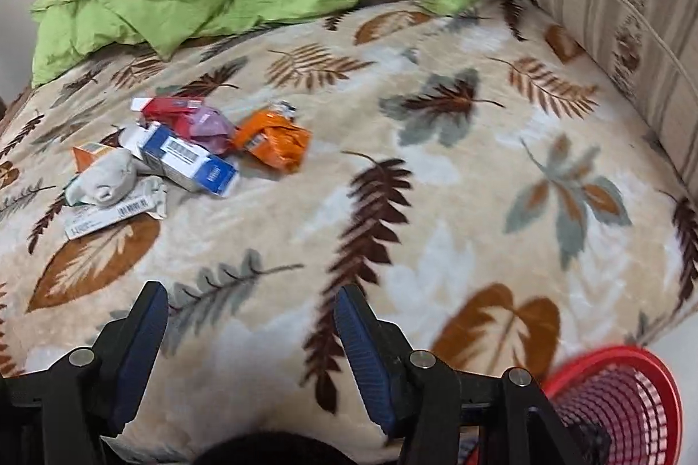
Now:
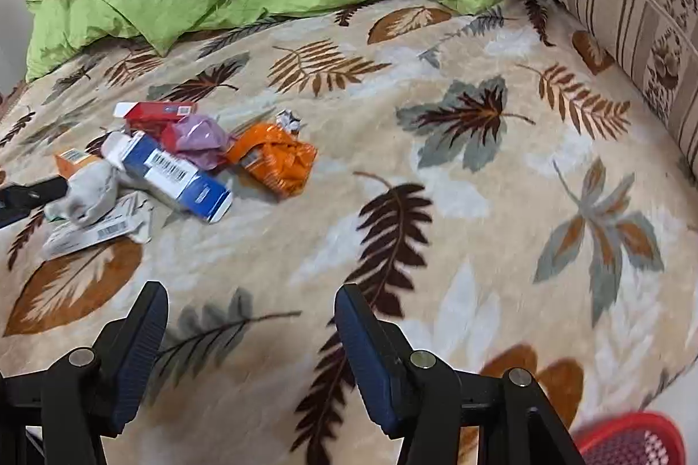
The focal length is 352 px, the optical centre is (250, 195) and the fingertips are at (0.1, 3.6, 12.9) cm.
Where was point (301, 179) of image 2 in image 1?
[298, 158]
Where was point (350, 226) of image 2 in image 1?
[342, 194]
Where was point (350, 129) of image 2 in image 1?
[339, 117]
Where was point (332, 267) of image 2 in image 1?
[328, 226]
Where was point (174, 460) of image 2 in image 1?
[195, 406]
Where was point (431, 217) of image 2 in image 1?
[411, 184]
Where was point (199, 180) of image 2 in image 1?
[210, 161]
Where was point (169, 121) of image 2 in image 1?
[181, 113]
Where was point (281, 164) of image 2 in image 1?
[281, 144]
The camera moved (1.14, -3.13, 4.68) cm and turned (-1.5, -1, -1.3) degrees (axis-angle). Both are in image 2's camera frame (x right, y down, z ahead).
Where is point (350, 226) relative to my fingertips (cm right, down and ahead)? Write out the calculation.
Same point in image 1: (342, 194)
Lens distortion: small
Without the rotation = (342, 194) rotated by (1.5, 1, 1.3) degrees = (349, 187)
Disparity in y = 187 - 226 = -39 px
Pixels from centre = 187 - 195 = -8 px
Depth = (focal length · move down - pixels from centre · move ahead) / disparity = (352 · (-3.13) - (-8) · 4.68) / (-39) = (-1101.76 - (-37.44)) / (-39) = -1064.32 / (-39) = 27.3 cm
Right of the camera ≈ 8.0 cm
Down from the camera ≈ 2.5 cm
Offset = (right, down, depth) - fingertips = (8.0, 2.5, 27.3) - (0.1, 3.6, 12.9) = (7.9, -1.1, 14.4) cm
Would closing now pinch that exact spot? no
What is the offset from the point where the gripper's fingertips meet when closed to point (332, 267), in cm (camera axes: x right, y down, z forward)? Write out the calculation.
Same point in image 1: (328, 226)
Lens distortion: small
Without the rotation = (328, 226) rotated by (1.5, 1, 1.3) degrees = (334, 219)
Disparity in y = 219 - 267 = -48 px
Pixels from centre = 219 - 195 = 24 px
Depth = (focal length · move down - pixels from centre · move ahead) / disparity = (352 · (-3.13) - 24 · 4.68) / (-48) = (-1101.76 - 112.32) / (-48) = -1214.08 / (-48) = 25.3 cm
Right of the camera ≈ 6.1 cm
Down from the camera ≈ 5.3 cm
Offset = (right, down, depth) - fingertips = (6.1, 5.3, 25.3) - (0.1, 3.6, 12.9) = (6.0, 1.7, 12.4) cm
Would closing now pinch that exact spot? no
